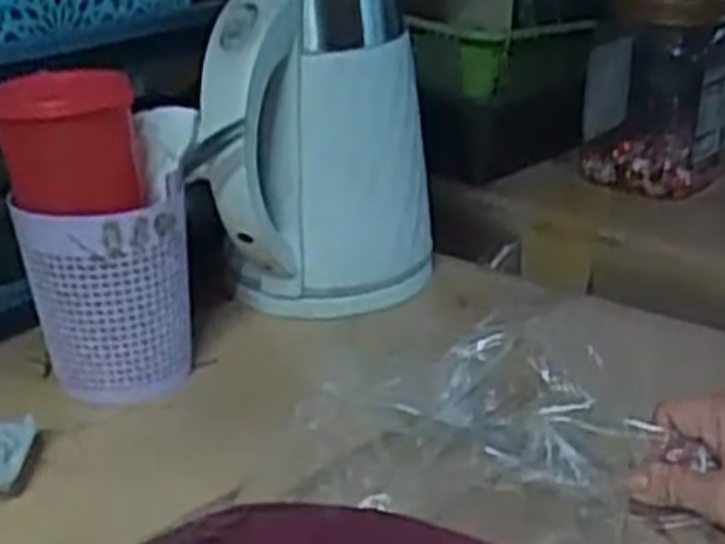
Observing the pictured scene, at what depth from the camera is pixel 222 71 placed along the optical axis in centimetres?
66.1

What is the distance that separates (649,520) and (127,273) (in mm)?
314

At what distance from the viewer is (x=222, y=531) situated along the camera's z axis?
442 millimetres

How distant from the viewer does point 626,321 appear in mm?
750

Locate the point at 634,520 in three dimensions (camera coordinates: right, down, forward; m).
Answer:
(0.135, 0.122, 0.526)

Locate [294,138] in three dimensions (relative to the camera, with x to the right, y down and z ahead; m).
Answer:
(-0.040, -0.082, 0.710)

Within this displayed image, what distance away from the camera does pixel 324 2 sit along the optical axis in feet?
2.34

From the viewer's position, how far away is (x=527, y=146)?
1.07 meters

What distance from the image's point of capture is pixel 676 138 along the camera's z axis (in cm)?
101.9

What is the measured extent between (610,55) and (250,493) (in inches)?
25.47

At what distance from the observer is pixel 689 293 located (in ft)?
2.88

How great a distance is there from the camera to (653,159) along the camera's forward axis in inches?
40.47

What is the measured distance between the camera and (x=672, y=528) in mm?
522

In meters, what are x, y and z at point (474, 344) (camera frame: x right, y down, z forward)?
(0.062, 0.040, 0.594)
